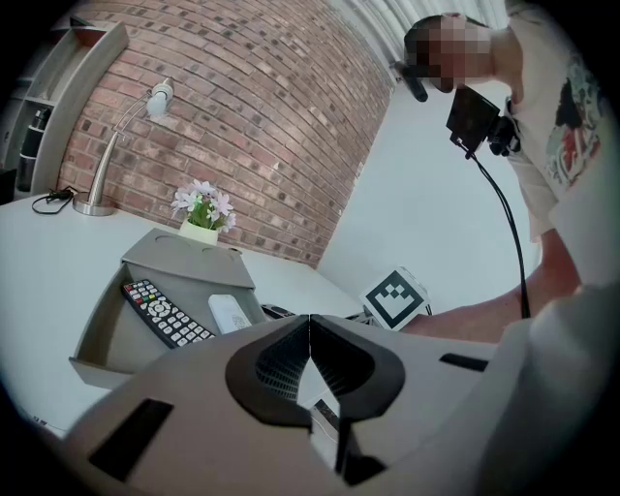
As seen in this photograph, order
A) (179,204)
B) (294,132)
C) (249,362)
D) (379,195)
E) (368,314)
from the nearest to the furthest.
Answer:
(249,362)
(368,314)
(179,204)
(294,132)
(379,195)

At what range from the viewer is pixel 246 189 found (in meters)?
0.560

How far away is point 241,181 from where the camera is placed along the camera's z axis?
536 mm

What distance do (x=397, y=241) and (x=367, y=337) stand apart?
776mm

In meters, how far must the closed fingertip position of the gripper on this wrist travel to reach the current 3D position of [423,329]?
0.147

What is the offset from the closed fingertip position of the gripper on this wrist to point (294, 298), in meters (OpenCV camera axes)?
(-0.050, 0.106, 0.302)

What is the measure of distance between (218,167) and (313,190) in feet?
1.543

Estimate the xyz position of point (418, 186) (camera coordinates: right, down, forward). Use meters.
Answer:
(0.616, -0.328, 0.677)

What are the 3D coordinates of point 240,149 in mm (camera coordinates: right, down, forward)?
(-266, -374, 486)

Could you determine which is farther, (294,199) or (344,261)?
(344,261)

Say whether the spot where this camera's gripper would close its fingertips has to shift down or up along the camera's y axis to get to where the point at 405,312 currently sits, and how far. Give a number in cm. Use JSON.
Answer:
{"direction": "down", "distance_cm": 2.5}

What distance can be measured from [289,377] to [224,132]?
2.253 feet

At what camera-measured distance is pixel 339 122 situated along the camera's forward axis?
68.9cm

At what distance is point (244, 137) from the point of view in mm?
473

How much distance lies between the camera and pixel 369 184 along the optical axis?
87.2 cm

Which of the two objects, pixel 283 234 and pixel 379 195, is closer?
pixel 283 234

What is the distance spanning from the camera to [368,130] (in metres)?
0.835

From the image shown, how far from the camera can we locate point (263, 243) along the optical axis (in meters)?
0.693

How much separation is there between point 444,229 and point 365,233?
1.376 feet

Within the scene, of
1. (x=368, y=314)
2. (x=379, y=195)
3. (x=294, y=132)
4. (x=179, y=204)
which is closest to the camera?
(x=368, y=314)

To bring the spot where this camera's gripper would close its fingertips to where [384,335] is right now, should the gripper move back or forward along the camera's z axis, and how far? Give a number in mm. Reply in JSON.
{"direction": "back", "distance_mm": 39}

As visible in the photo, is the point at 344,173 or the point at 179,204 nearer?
the point at 179,204

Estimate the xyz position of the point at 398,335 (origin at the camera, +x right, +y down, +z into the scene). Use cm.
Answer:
(5.2, 5.3, 6.8)

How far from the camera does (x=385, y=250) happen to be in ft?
2.423

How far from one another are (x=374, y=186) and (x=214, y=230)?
2.948 ft

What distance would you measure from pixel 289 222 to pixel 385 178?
65.8 centimetres

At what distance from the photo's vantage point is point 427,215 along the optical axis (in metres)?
0.624
